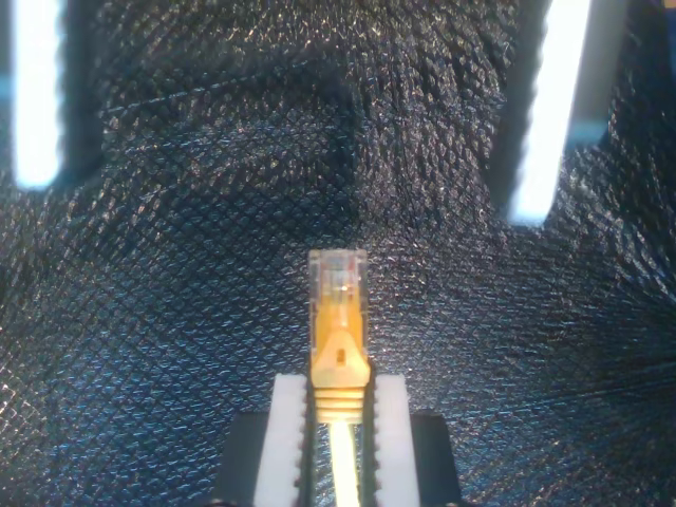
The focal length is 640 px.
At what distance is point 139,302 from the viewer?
1.422ft

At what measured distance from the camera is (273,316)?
0.439m

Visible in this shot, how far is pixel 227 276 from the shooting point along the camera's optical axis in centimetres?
44.1

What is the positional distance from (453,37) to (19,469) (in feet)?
1.359

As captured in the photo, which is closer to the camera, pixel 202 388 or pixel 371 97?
pixel 202 388

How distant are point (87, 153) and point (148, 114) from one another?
0.160 ft

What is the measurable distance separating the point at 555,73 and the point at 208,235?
10.84 inches

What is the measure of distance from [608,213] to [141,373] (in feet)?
1.127

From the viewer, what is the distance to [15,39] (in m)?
0.443

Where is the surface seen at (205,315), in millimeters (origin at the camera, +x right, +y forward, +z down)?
(-95, 436, 44)

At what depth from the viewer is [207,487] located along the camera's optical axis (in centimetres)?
42.0

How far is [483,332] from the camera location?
0.447 meters

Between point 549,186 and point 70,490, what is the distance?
1.253 ft

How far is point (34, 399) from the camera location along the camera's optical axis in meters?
0.423

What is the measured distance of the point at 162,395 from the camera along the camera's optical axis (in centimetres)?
42.7

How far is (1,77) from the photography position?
440mm

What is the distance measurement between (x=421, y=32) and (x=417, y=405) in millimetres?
263

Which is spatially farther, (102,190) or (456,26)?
(456,26)

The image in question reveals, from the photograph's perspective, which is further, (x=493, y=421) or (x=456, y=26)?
(x=456, y=26)

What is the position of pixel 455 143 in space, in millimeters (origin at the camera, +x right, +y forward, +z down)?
(79, 460, -77)

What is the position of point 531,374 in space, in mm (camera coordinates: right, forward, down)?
(128, 444, 85)
